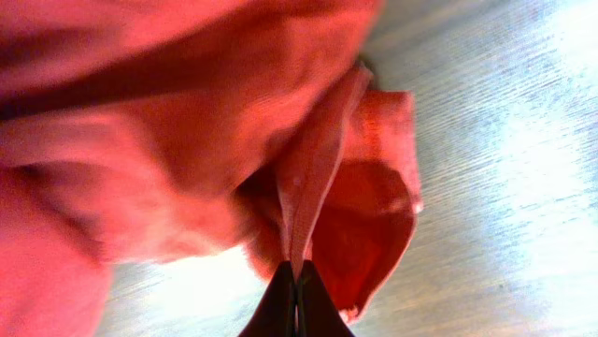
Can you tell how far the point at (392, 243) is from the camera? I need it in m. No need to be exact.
~0.15 m

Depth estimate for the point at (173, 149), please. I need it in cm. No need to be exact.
~12 cm

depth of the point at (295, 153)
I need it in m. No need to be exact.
~0.13 m

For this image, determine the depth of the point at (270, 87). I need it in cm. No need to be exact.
~11 cm

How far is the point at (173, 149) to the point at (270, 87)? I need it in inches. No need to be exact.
~2 in

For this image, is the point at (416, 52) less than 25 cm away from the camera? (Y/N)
Y

